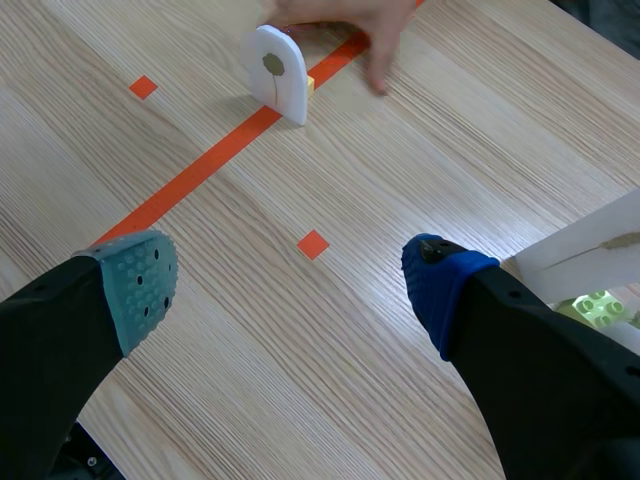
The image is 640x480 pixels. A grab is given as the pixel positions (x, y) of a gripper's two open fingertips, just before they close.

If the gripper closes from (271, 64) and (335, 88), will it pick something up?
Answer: No

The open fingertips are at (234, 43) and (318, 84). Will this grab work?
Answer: Yes

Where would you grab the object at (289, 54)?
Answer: [[244, 78], [311, 51]]

